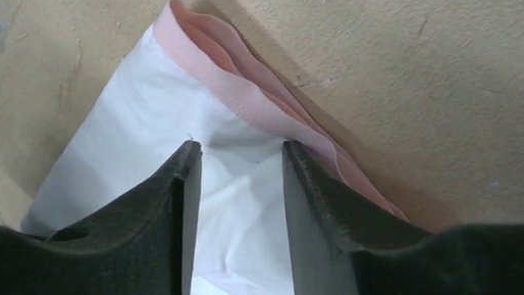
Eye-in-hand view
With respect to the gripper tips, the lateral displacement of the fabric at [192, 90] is 2 centimeters to the left.
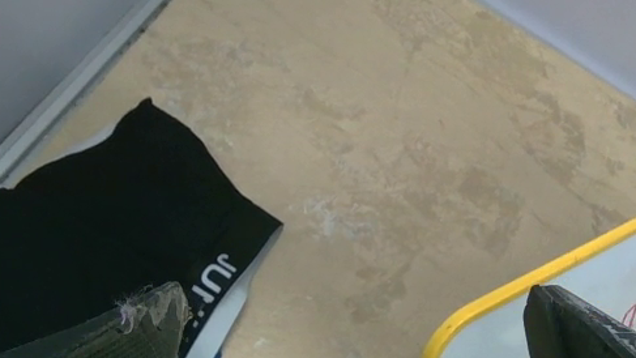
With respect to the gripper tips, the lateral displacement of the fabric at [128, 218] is 18 centimeters to the left.
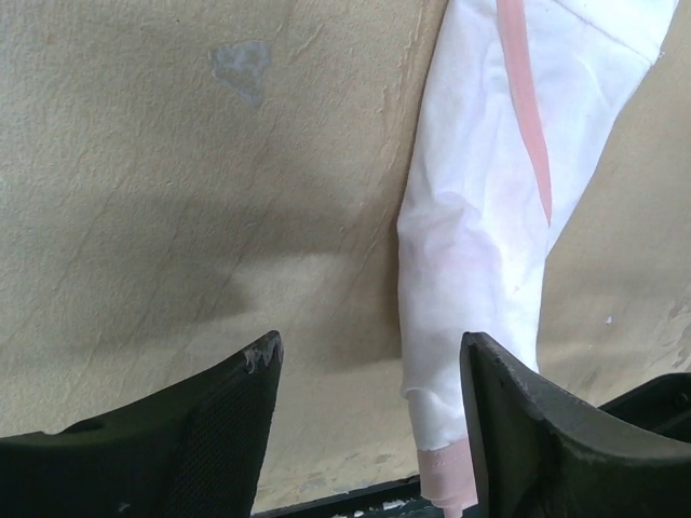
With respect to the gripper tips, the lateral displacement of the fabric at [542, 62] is 6 centimeters to the right.
